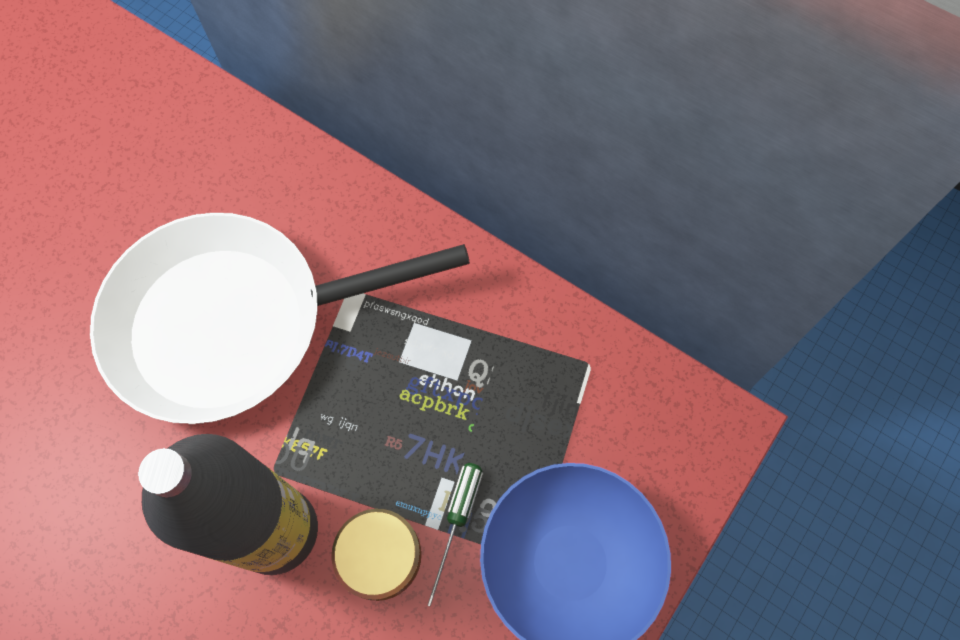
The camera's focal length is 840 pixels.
Given the surface at (352, 530) and the bottle at pixel (226, 506), the farther one from the lens is the surface at (352, 530).
The pan at pixel (218, 314) has a depth from the camera of 93.1 cm.
The real-world distance between the screwdriver at pixel (460, 507) and the surface at (261, 302) is approximately 32.2 cm.
The straight-line distance between the bottle at pixel (226, 506) and the bowl at pixel (575, 556) is 37.0 cm.
Along the camera's viewing axis, the screwdriver at pixel (460, 507) is 83.2 cm out.
